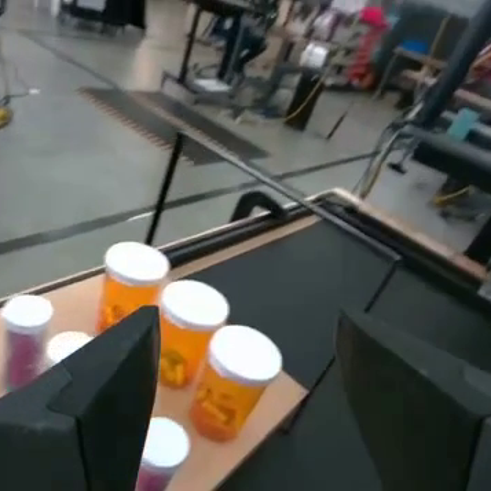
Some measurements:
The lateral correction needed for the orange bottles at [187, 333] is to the left.
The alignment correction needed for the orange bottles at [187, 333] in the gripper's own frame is 2.4 cm to the left and 9.2 cm down.
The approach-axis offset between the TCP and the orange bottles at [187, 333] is 15.0 cm.
